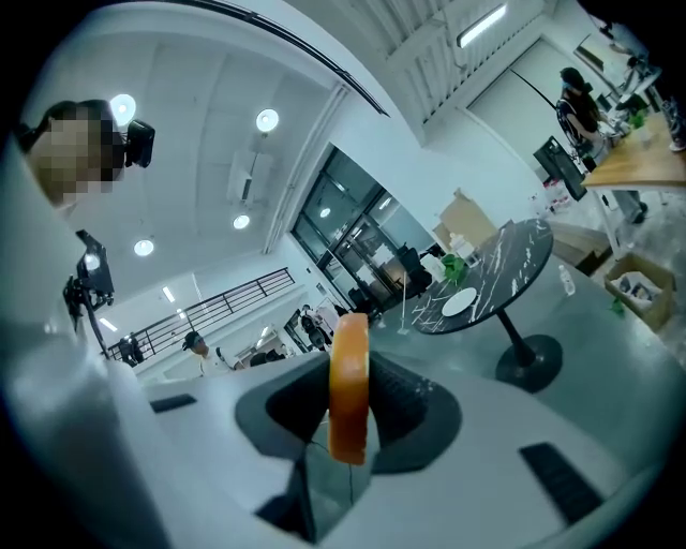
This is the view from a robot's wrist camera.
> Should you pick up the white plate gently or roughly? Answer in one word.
Gently
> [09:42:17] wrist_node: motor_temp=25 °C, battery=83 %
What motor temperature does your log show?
The log shows a motor temperature of 25 °C.
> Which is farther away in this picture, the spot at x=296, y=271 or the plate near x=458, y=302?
the spot at x=296, y=271
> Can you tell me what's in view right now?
I'm holding an orange object in my gripper in a bright, high-ceilinged room, with a round table, a wooden table and several people in the background.
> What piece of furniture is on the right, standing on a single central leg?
A round black marble-patterned table
